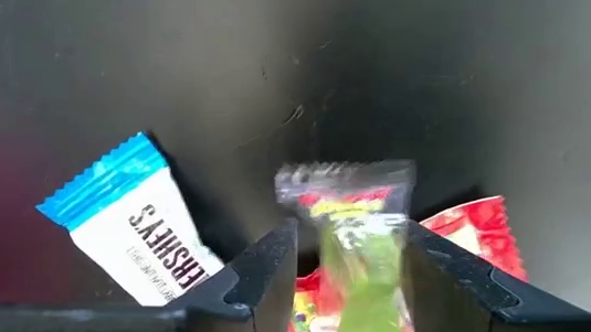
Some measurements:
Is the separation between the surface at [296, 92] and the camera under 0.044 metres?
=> no
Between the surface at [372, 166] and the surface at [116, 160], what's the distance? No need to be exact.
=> 0.08 metres
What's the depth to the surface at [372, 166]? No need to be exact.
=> 0.11 metres
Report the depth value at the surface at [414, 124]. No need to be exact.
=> 0.11 metres
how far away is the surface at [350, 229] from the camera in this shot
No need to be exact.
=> 0.10 metres
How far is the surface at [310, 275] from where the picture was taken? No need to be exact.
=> 0.12 metres
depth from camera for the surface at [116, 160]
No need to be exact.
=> 0.11 metres
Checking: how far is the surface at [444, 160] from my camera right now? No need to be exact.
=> 0.11 metres
